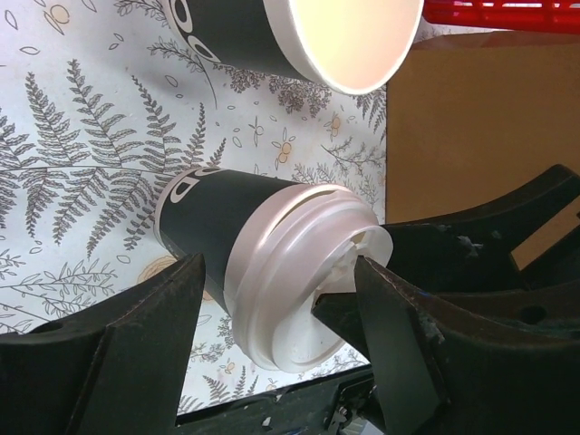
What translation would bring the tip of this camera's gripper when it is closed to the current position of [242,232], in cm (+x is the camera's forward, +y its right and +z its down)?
(-0.5, -1.5, -1.3)

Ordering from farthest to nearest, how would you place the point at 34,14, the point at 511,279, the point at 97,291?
the point at 97,291 > the point at 511,279 > the point at 34,14

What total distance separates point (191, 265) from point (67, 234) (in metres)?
0.101

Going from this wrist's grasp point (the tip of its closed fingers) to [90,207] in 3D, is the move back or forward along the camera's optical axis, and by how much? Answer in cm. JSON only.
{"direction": "forward", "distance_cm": 4.3}

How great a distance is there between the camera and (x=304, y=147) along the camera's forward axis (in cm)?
29.3

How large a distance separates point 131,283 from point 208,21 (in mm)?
157

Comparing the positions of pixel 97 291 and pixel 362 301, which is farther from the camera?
pixel 97 291

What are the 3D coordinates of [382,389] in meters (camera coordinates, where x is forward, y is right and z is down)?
(0.109, 0.031, 0.052)

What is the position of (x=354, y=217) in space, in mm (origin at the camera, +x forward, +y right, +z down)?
(150, 30, -2)

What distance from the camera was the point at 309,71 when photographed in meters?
0.132

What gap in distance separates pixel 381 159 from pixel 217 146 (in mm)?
208

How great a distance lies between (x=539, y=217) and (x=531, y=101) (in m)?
0.140

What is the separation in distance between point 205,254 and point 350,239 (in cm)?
6.6

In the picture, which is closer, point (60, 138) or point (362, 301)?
point (362, 301)

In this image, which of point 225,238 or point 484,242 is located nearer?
point 225,238

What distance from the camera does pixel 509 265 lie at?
185 mm

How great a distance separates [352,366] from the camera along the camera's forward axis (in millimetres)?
484

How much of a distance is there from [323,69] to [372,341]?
0.319ft

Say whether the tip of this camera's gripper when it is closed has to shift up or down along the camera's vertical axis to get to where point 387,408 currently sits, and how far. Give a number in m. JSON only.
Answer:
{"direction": "down", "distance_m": 0.037}

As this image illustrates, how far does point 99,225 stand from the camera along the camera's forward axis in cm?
19.8

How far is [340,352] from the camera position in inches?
17.65

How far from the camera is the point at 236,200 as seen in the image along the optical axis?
0.521 feet

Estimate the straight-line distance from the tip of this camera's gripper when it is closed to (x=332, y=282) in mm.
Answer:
24

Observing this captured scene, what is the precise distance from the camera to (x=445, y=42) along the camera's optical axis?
1.104 ft

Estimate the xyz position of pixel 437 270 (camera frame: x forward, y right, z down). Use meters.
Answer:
(0.199, 0.087, 0.028)

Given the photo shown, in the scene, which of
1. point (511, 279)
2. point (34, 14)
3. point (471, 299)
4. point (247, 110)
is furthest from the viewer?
point (247, 110)

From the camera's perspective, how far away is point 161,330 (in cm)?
9.8
